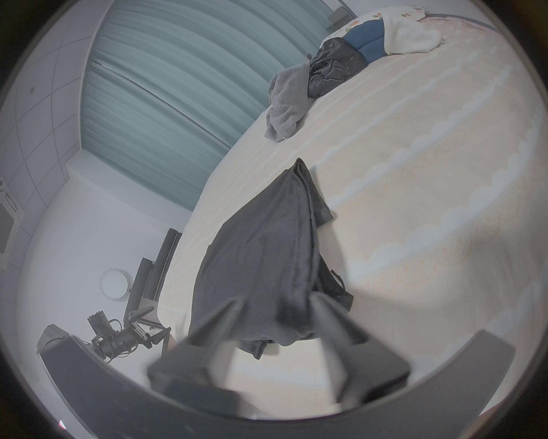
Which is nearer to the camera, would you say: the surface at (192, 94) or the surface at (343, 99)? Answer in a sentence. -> The surface at (343, 99) is nearer the lens.
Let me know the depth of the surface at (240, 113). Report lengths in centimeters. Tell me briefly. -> Roughly 126.8 cm from the viewpoint.
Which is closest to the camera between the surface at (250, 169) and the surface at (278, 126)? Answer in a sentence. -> The surface at (278, 126) is the nearer one.
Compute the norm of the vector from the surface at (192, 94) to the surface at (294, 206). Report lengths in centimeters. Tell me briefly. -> roughly 174.0 cm
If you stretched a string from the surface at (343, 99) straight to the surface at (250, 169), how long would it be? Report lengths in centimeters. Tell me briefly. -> Looks like 30.7 cm.
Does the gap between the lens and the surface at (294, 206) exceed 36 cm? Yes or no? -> No
